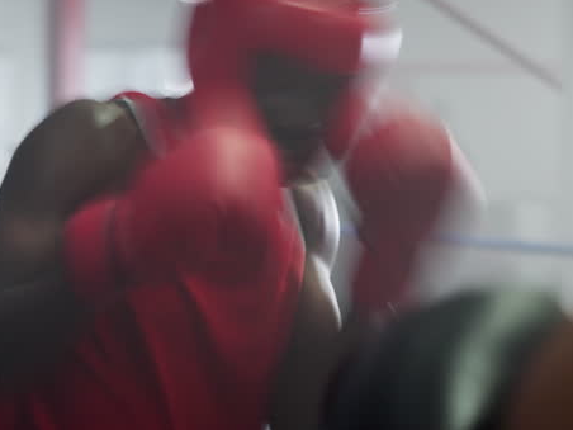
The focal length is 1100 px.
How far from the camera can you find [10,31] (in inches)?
355

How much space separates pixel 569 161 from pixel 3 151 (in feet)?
20.3

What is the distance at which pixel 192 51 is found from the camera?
0.73 meters

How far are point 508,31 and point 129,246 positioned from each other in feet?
19.2

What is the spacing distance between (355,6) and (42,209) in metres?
0.24

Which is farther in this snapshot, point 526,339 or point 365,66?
point 365,66

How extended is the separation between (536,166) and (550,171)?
88 millimetres

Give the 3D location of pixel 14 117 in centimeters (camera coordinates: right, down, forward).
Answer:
(-225, -81, 898)

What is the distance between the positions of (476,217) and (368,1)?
188mm

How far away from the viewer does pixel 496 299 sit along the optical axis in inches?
14.3

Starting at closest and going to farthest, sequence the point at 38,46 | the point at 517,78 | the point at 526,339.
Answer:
the point at 526,339
the point at 517,78
the point at 38,46

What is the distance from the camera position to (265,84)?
0.72 metres

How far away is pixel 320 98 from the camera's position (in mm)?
732

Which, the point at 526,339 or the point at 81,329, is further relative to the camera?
the point at 81,329

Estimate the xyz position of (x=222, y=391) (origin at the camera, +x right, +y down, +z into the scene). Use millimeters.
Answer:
(-42, 115, 720)

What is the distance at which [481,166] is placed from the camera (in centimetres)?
642

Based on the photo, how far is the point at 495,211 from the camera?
18.4 feet

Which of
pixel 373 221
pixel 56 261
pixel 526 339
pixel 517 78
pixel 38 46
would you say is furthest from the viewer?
pixel 38 46

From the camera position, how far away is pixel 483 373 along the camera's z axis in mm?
343

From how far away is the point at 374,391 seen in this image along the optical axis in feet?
1.15

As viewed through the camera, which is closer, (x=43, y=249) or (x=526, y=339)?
(x=526, y=339)

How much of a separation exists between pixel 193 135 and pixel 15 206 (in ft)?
0.39

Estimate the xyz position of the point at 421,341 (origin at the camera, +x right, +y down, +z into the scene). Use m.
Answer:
(0.04, 0.04, 0.35)
